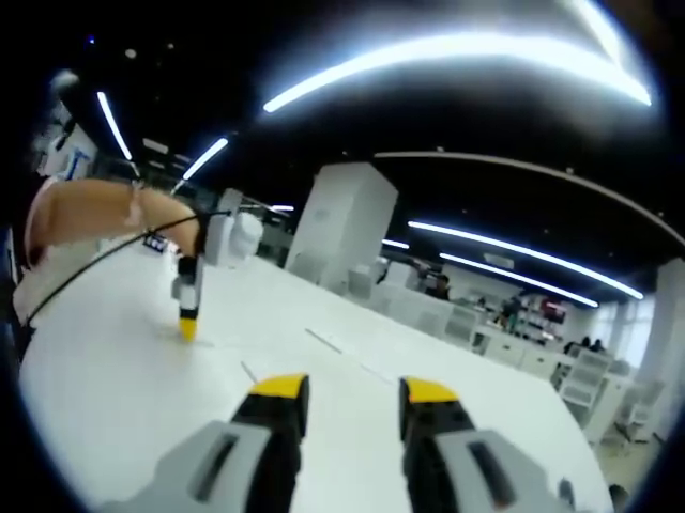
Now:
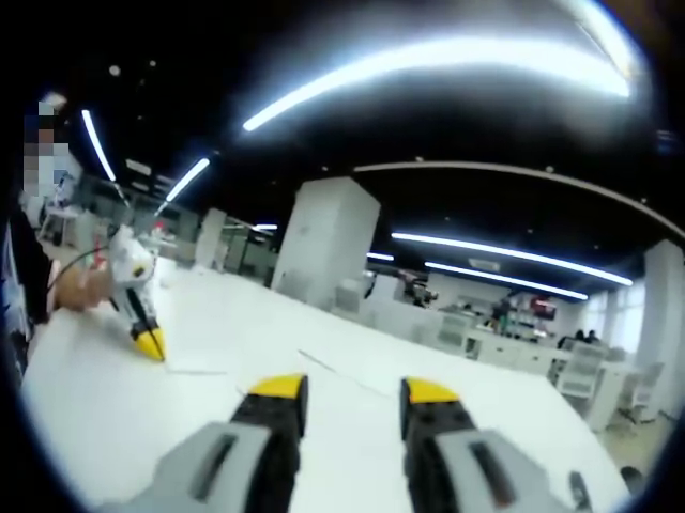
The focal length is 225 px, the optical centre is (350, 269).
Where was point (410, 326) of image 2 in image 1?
[420, 315]
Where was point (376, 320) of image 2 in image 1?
[386, 306]
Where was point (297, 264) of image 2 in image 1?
[311, 246]
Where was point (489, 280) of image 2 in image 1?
[502, 277]
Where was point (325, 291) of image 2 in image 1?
[339, 274]
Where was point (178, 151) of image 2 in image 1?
[195, 131]
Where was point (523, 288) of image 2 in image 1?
[536, 288]
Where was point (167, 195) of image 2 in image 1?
[184, 173]
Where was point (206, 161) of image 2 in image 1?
[223, 142]
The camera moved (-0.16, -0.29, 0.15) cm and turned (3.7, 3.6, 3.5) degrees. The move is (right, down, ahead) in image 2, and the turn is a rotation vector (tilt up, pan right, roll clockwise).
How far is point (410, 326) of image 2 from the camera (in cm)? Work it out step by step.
Match in image 1: (420, 315)
Lens distortion: small
Without the rotation = (420, 315) rotated by (-3.7, -3.6, -3.5) degrees = (409, 325)
Parallax in x = 409 − 410 = -1 px, too small to triangulate
Depth ≈ 110.2 cm
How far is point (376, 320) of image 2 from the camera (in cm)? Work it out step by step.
Match in image 1: (386, 306)
Lens distortion: small
Without the rotation = (386, 306) rotated by (-3.7, -3.6, -3.5) degrees = (375, 319)
Parallax in x = 375 − 376 = -1 px, too small to triangulate
Depth ≈ 124.0 cm
